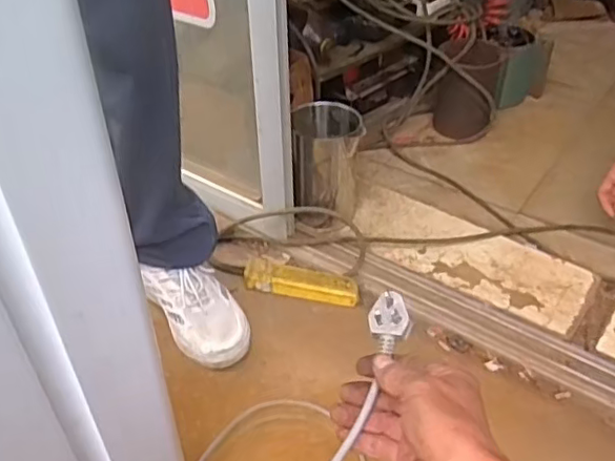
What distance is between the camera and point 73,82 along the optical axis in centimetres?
28.0

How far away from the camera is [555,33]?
1.931 m

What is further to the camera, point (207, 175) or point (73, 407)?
point (207, 175)

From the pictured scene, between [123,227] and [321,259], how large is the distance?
0.755 meters

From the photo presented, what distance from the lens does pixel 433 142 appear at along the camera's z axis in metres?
1.427

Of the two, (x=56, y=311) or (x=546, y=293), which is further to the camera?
(x=546, y=293)

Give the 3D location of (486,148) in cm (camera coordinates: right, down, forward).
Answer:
(40.3, -18.5, 140.1)

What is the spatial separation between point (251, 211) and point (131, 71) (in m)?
0.461

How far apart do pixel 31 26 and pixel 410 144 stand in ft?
4.000

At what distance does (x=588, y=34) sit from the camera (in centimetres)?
188.0

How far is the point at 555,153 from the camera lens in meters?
1.375

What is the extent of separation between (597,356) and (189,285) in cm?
61.5

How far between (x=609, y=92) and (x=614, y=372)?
0.915 m

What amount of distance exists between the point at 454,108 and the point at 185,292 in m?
0.827

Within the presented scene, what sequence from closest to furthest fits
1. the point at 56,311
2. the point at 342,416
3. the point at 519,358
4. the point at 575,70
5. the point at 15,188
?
the point at 15,188 → the point at 56,311 → the point at 342,416 → the point at 519,358 → the point at 575,70

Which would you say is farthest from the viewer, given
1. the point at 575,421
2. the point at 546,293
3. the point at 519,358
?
the point at 546,293

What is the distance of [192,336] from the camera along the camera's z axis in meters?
0.824

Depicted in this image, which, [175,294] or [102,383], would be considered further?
[175,294]

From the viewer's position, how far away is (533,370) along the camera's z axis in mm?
904

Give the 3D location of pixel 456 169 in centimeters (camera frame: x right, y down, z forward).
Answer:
(32.0, -13.1, 133.1)

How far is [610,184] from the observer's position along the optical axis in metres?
1.069

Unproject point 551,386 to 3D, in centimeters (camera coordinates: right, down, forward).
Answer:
(34.9, 22.4, 89.2)

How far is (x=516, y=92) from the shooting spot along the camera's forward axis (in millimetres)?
1549
